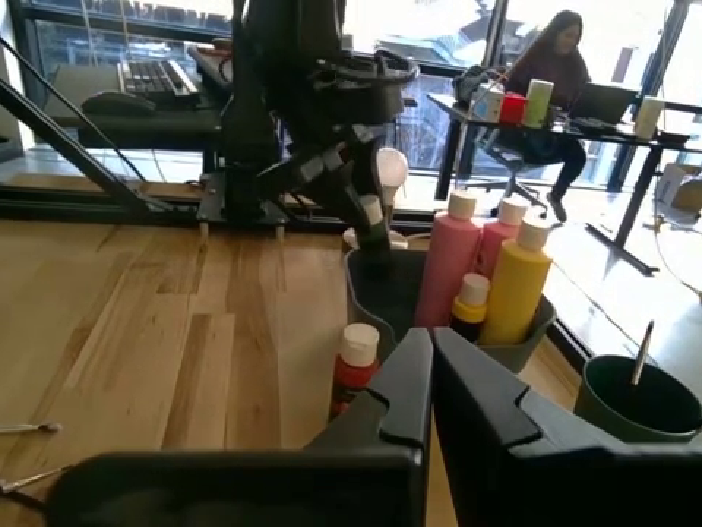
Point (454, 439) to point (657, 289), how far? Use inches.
It's about 121.4 inches.
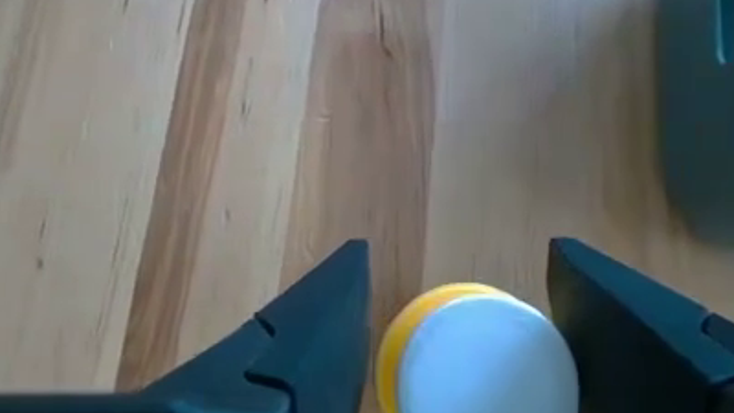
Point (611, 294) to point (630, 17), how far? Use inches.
It's about 6.3 inches.
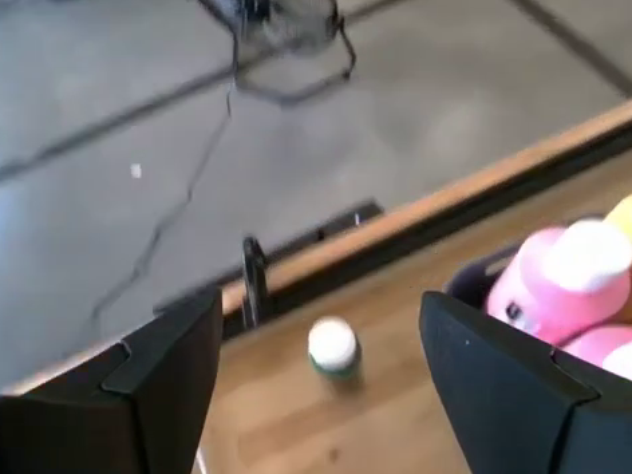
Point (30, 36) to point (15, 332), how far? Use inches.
It's about 60.8 inches.
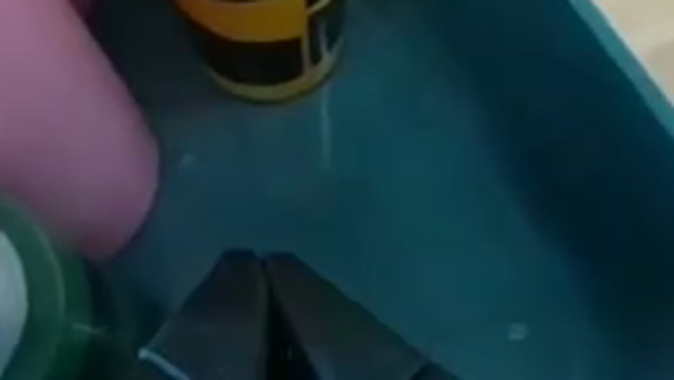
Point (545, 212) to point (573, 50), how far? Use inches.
It's about 1.6 inches.
